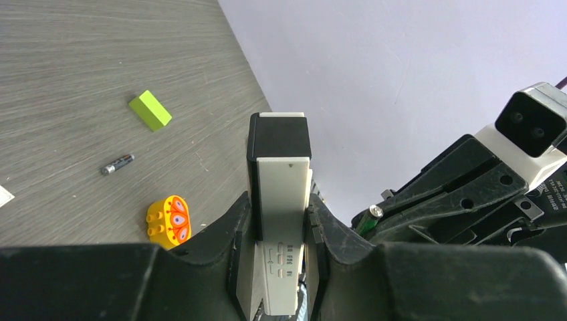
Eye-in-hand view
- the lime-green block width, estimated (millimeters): 32
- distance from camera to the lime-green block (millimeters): 387
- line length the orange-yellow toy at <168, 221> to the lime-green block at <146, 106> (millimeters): 158
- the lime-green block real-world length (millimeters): 48
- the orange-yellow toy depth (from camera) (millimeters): 346
